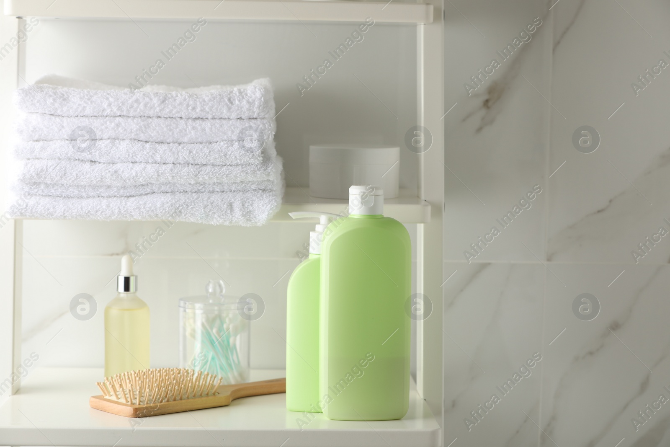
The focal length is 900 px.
Find the distance between the dropper bottle seen at 126,326 and the folded white towel seen at 158,207. Report lengths in cm.
Roughly 16.2 cm.
How far away from the viewer does the white jar lid seen at 354,153 sit, in cm?
Roughly 95.3 cm.
Find the real distance, not the image one, between the white round jar seen at 353,169 and the white jar lid seen at 354,153. Report lengths in cm.
Roughly 1.6 cm.
How far is the folded white towel seen at 158,207 from where the picture was taken, in cm?
Roughly 91.9 cm.
At what distance from the camera does the spot at pixel 530,280 appear, in cm?
Roughly 110.9 cm.
